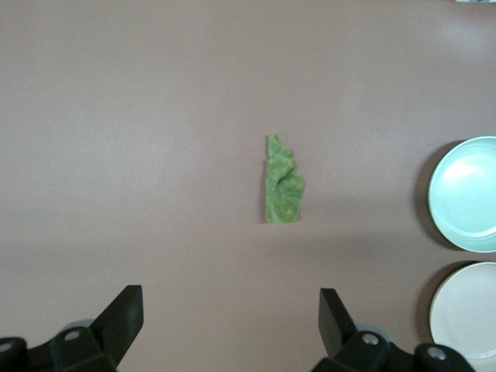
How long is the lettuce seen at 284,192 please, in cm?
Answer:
~12.6 centimetres
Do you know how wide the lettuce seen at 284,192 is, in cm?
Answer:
~6.3 centimetres
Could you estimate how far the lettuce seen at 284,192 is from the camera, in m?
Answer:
~0.510 metres
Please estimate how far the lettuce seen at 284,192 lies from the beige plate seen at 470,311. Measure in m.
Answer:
~0.395 metres
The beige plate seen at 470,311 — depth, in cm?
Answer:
~53.1 centimetres
